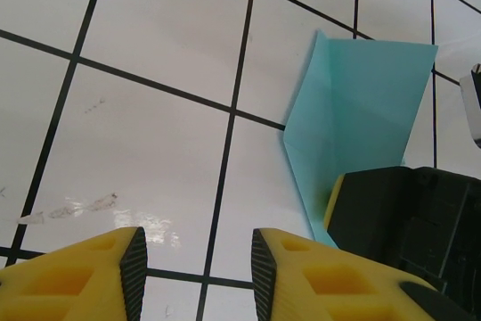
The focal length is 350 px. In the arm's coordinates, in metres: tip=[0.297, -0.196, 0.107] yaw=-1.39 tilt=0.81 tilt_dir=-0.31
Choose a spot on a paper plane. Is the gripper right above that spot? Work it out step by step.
Paper plane: at (361, 109)
Going straight down, the gripper lands at: (112, 222)
Gap right in the picture ≈ 0.164 m
Gap up in the picture ≈ 0.073 m
Picture right, in the arm's axes = (cos(yaw), sin(yaw)) = (cos(-1.39), sin(-1.39)) = (0.180, -0.984)
Picture up, in the arm's axes = (-sin(yaw), cos(yaw)) = (0.984, 0.180)
Move = gap right × picture right + gap up × picture up = 0.164 × (0.180, -0.984) + 0.073 × (0.984, 0.180) = (0.101, -0.148) m
New position = tip + move = (0.297, -0.196) + (0.101, -0.148) = (0.398, -0.344) m
Length of the move = √(0.101² + (-0.148)²) = 0.179 m
Lined up (within 0.02 m)? 0.179 ≥ 0.02, so no
